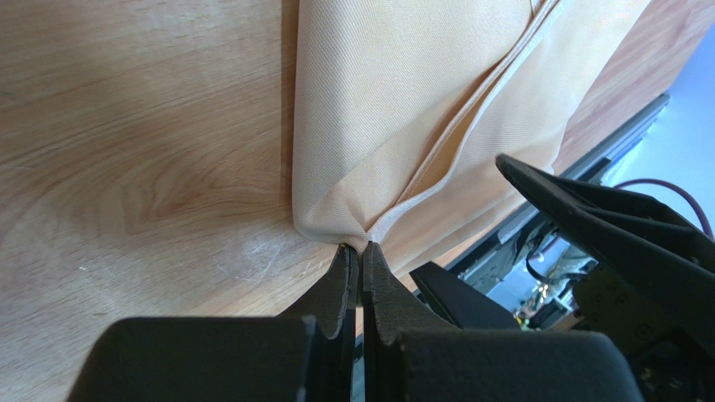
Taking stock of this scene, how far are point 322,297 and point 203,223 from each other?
0.047m

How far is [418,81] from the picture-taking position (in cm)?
13.1

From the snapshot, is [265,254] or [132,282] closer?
[132,282]

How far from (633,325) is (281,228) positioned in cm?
15.3

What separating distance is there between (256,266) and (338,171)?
4.8 cm

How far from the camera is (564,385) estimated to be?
0.030 meters

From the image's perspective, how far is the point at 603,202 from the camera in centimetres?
16.4

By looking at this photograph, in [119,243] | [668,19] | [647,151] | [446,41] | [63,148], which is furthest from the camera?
[647,151]

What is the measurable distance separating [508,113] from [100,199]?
0.182 metres

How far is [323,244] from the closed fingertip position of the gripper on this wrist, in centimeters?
1.8

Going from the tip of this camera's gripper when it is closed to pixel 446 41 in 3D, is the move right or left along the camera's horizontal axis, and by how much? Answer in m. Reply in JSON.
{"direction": "right", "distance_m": 0.030}

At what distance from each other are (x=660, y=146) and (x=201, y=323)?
31.36 inches

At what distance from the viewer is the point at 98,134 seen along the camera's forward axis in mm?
76

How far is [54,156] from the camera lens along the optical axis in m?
0.073

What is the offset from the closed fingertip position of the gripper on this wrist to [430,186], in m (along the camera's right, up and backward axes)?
(0.034, 0.028, -0.026)

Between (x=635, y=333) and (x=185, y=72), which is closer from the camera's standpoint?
(x=185, y=72)

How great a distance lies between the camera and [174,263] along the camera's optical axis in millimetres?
109

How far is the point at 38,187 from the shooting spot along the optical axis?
0.244 ft

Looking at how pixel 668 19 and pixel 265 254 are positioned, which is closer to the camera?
pixel 265 254

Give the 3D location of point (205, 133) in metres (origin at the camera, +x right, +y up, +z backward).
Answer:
(-0.040, 0.018, -0.092)

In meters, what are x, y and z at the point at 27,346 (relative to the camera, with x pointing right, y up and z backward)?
(-0.087, -0.037, -0.093)

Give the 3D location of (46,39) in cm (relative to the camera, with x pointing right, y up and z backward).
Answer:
(-5.5, 2.9, -6.3)

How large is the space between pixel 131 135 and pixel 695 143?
77.7 centimetres

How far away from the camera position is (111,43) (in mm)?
69

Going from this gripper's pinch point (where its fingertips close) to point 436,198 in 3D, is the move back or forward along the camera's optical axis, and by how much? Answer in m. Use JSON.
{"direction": "forward", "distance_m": 0.043}

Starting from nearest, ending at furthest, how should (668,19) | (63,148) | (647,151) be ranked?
(63,148)
(668,19)
(647,151)

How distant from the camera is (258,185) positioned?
0.114 meters
